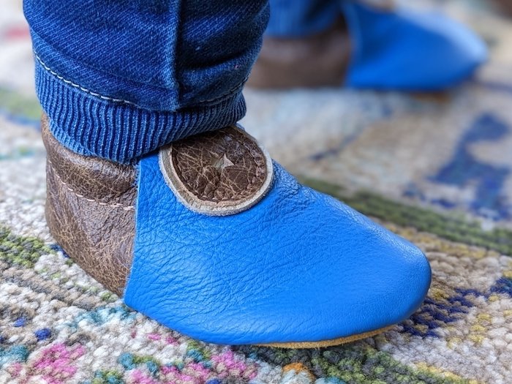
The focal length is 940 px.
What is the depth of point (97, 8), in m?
0.28
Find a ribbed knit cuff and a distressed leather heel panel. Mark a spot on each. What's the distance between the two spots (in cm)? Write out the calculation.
Ribbed knit cuff: pixel (123, 118), depth ≈ 29.3 cm
Distressed leather heel panel: pixel (91, 213), depth ≈ 31.5 cm
Offset across the image ≈ 3.3 cm
Depth offset = 31.5 - 29.3 = 2.2 cm
Straight-line distance = √(offset across the image² + depth offset²) = √(3.3² + 2.2²) = 4.0 cm
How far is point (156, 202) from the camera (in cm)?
30.3
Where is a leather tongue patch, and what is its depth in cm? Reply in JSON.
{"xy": [218, 171], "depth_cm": 30.8}
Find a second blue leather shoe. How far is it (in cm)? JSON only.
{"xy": [230, 245], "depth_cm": 29.9}
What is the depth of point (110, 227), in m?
0.31
